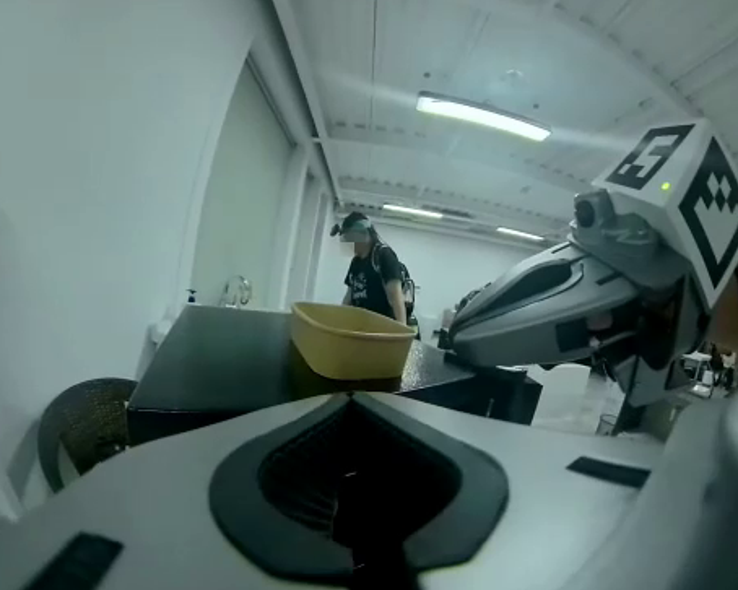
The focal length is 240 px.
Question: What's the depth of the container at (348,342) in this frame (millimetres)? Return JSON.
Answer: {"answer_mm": 208}

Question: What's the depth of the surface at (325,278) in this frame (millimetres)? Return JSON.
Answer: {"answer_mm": 3991}

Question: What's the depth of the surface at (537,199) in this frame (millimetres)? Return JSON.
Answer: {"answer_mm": 3416}

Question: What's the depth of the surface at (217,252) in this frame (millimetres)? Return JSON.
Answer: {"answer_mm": 1413}

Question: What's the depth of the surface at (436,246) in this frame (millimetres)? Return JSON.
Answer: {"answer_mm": 4302}

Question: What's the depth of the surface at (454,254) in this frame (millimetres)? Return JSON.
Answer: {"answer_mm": 4313}

